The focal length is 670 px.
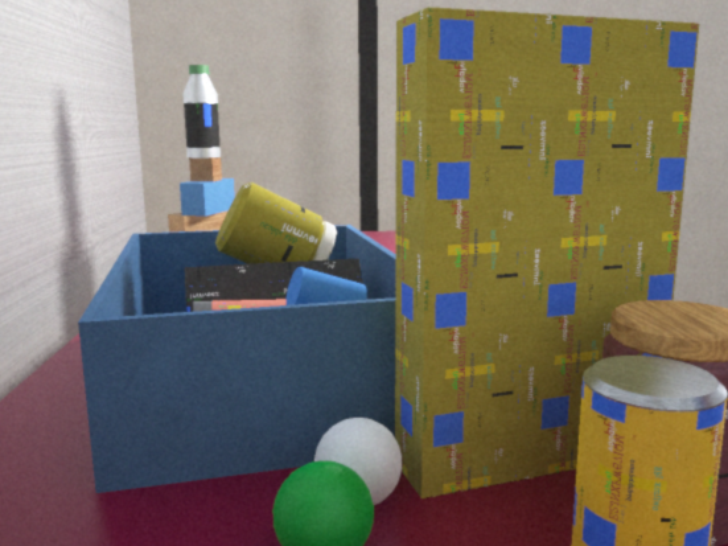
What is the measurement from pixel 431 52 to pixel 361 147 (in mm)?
1708

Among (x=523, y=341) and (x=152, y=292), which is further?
(x=152, y=292)

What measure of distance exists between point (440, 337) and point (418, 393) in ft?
0.136

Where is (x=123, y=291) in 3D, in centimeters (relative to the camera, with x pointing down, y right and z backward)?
(1.7, -21.7, -61.5)

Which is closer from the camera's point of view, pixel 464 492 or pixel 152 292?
pixel 464 492

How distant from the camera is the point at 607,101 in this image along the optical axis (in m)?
0.426

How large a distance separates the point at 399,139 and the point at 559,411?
217mm

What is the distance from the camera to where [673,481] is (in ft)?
0.993

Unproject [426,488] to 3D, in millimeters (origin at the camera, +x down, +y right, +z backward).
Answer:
(143, 41, -444)

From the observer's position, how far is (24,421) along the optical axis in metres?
0.575

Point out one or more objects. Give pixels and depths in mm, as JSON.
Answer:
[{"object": "cube", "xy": [205, 169], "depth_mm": 1057}, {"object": "bottle", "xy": [201, 114], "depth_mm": 1037}, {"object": "box", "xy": [526, 225], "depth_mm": 427}, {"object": "ball", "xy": [365, 454], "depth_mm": 412}]

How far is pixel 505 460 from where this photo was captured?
1.505 feet

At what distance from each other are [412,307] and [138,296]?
411 millimetres

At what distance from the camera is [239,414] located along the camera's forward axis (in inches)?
18.57

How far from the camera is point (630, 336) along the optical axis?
0.381m

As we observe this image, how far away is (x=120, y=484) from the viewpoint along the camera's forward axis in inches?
18.20

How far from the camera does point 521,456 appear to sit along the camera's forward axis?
462mm
